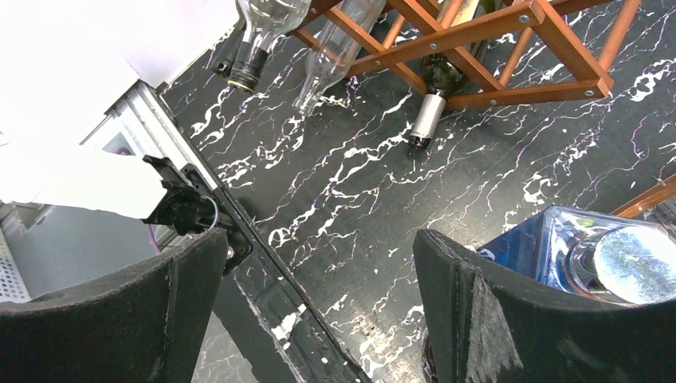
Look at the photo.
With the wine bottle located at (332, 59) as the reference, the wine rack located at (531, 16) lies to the right in the picture.
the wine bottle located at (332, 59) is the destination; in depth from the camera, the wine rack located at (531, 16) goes farther
